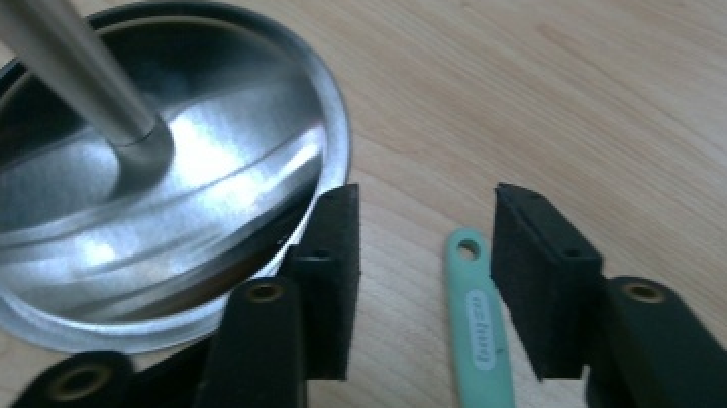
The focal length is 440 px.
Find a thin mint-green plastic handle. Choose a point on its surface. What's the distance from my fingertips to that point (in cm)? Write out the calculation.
Where the fingertips would meet: pixel (425, 225), depth ≈ 11.2 cm
Thin mint-green plastic handle: pixel (481, 360), depth ≈ 13.6 cm
Forward = object depth - fingertip depth = 13.6 - 11.2 = 2.4 cm
Right of the fingertips ≈ 2.0 cm
Down from the fingertips ≈ 4.4 cm
Straight-line distance = √(forward² + right² + down²) = √(2.4² + 2.0² + 4.4²) = 5.4 cm
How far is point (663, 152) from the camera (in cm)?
17.5
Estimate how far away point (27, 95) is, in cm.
16.8
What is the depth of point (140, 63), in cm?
17.7
